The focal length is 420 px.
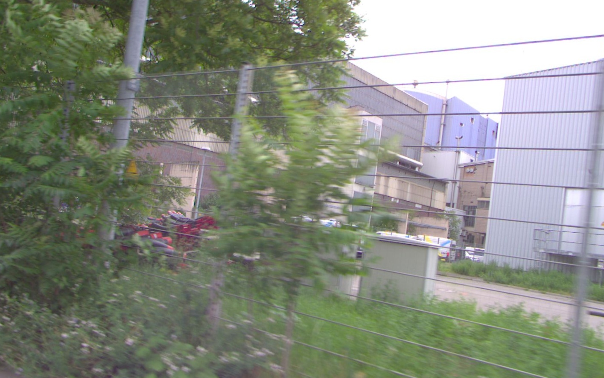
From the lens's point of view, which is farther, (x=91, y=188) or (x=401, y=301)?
(x=401, y=301)

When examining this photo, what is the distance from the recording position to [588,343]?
5704 millimetres

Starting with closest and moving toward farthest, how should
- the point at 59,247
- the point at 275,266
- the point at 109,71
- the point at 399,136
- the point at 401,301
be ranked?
the point at 399,136, the point at 275,266, the point at 59,247, the point at 109,71, the point at 401,301

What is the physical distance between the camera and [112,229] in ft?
13.9

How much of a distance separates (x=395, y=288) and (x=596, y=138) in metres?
4.69

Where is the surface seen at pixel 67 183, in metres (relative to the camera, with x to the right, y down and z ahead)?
(-2.11, -0.04, 3.82)

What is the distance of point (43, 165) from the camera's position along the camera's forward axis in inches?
149

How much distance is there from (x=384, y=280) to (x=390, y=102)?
443 centimetres

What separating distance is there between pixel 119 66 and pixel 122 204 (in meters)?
1.41

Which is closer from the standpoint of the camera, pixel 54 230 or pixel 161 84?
pixel 54 230

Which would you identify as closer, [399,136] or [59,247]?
[399,136]

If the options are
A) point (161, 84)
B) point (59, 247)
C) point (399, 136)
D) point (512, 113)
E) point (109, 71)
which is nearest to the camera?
point (512, 113)

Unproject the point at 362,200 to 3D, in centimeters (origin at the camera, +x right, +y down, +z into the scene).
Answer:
(41, 8, 288)

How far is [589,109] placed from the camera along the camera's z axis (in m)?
2.24

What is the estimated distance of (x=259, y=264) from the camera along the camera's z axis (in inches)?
123

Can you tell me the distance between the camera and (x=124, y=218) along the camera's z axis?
410 centimetres

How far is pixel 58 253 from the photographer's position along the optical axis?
3879mm

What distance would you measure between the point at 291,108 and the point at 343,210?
688mm

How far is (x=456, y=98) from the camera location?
2620 mm

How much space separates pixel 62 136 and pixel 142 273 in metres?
3.39

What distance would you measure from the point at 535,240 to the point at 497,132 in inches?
1008

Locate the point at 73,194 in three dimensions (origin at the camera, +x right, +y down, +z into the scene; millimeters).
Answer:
(-2041, 49, 3786)

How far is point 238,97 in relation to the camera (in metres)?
3.54
